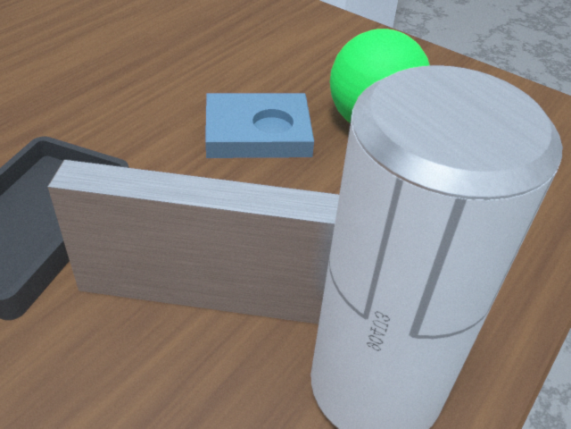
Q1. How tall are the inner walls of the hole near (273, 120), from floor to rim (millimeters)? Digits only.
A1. 6

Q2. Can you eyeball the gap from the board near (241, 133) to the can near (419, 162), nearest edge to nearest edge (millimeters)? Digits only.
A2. 120

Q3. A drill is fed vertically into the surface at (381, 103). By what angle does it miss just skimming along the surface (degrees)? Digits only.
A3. 90

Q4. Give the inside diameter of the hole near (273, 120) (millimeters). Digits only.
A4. 24

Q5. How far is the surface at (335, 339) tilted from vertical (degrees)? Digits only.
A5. 0

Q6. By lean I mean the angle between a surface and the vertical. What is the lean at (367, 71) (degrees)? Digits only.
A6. 40

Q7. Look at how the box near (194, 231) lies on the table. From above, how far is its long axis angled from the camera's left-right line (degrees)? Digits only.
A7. 7

